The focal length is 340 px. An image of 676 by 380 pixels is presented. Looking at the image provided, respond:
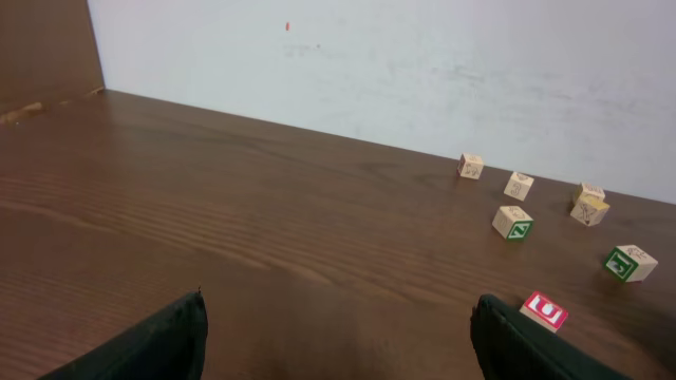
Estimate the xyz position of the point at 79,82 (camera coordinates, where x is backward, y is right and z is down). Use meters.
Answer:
(-0.587, -0.452, -0.186)

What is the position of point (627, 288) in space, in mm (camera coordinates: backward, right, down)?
(-377, 319, 109)

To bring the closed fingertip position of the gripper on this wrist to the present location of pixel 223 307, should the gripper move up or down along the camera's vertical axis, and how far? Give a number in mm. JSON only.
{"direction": "down", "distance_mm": 64}

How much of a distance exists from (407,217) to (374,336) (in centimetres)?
18.2

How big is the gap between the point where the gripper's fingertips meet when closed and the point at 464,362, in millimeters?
230

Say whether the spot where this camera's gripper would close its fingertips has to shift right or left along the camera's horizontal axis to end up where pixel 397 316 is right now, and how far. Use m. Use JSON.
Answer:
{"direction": "right", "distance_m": 0.051}

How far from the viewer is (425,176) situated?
534 millimetres

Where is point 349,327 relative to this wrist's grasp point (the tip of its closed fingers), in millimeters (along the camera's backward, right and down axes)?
(-190, 8, 81)

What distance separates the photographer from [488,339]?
86mm

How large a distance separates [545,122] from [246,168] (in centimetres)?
46.8

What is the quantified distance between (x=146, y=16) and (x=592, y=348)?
0.740m

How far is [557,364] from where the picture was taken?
0.060 meters

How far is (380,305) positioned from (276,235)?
13.3 cm

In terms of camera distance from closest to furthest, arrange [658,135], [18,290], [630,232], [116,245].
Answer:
[18,290], [116,245], [630,232], [658,135]

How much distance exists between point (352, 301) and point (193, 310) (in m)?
0.237

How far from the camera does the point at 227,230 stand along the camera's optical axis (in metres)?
0.366

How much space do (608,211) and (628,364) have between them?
30.5 centimetres

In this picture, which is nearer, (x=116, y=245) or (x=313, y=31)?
(x=116, y=245)

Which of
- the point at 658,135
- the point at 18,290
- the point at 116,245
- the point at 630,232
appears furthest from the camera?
the point at 658,135

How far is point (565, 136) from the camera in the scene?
0.547 meters

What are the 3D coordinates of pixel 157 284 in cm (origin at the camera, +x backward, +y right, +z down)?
(-29.4, -15.8, 8.1)

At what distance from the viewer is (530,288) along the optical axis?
0.357 metres

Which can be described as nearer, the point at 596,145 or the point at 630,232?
the point at 630,232

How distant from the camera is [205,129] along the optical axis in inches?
22.36

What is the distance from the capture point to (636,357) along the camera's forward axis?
301 mm

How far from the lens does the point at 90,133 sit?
503 millimetres

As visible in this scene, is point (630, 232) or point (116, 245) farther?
point (630, 232)
